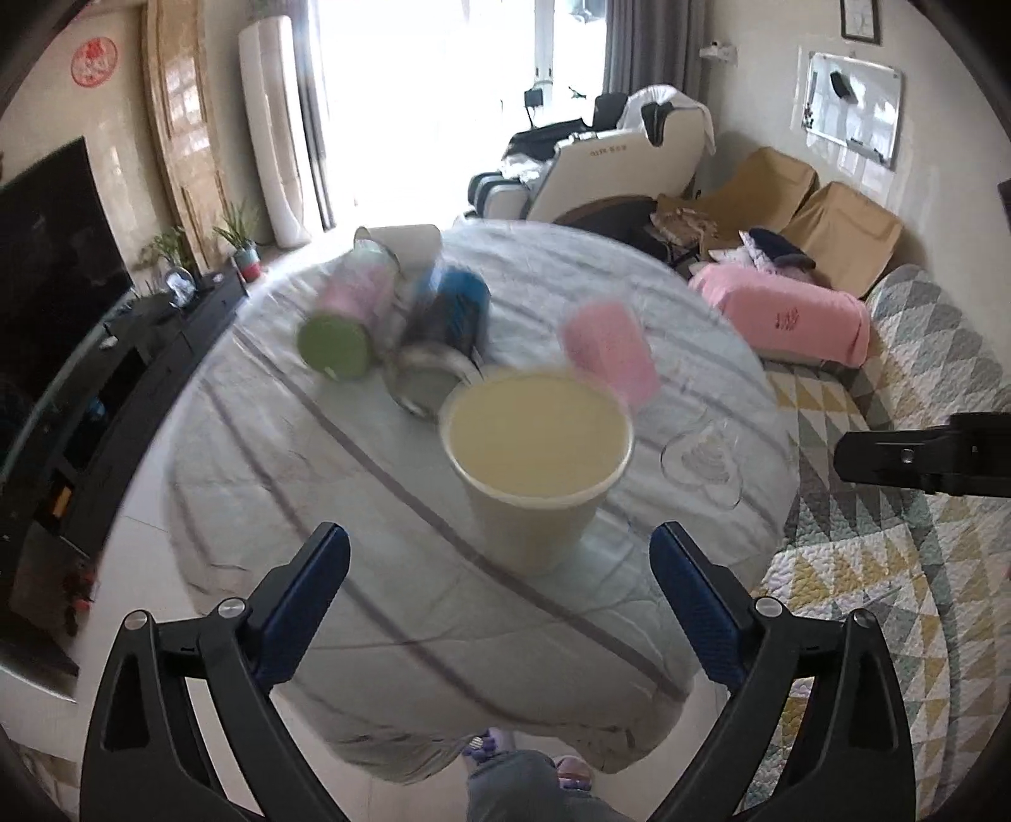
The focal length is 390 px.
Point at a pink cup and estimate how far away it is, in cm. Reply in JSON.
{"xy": [605, 343], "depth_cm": 24.2}
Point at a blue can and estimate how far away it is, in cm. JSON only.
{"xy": [436, 355], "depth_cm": 22.9}
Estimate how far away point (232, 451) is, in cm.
24.2
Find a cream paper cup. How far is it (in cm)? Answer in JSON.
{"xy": [538, 446], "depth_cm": 14.1}
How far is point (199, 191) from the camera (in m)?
1.42
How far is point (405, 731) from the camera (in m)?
0.14
